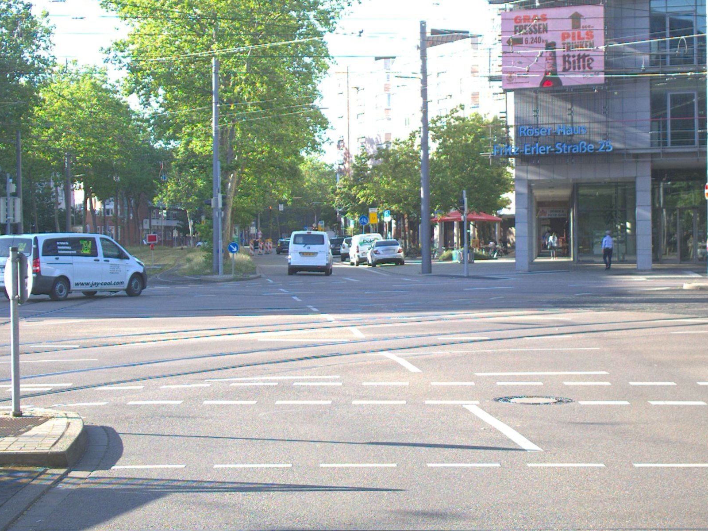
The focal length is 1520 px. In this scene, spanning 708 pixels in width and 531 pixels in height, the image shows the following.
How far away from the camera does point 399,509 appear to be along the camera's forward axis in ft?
28.5

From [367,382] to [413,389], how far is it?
3.16 ft

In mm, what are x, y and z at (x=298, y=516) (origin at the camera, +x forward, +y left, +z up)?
(8525, 310, -1398)

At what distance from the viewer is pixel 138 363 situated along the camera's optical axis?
19.6 m

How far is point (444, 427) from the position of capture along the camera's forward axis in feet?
40.7

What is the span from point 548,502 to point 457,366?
362 inches

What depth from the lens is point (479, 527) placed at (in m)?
8.20

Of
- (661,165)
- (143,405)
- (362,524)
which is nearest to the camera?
(362,524)

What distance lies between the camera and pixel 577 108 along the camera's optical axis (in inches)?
2516

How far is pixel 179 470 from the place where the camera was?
399 inches

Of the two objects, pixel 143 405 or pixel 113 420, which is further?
pixel 143 405

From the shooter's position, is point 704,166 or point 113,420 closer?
point 113,420

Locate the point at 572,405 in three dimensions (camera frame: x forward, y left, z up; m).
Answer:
(14.10, -2.03, -1.30)

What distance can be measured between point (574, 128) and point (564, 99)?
2.10m

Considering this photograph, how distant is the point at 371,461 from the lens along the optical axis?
10.5 m

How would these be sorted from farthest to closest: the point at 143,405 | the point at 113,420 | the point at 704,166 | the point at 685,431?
the point at 704,166 > the point at 143,405 > the point at 113,420 > the point at 685,431

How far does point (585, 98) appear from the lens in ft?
207

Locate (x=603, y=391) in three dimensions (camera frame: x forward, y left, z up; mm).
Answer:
(15423, -2535, -1269)

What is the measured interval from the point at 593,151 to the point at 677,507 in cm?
5448

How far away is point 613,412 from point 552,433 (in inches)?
72.1

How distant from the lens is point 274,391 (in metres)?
15.5

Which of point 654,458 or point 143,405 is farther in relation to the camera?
point 143,405

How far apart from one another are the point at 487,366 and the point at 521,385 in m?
2.29
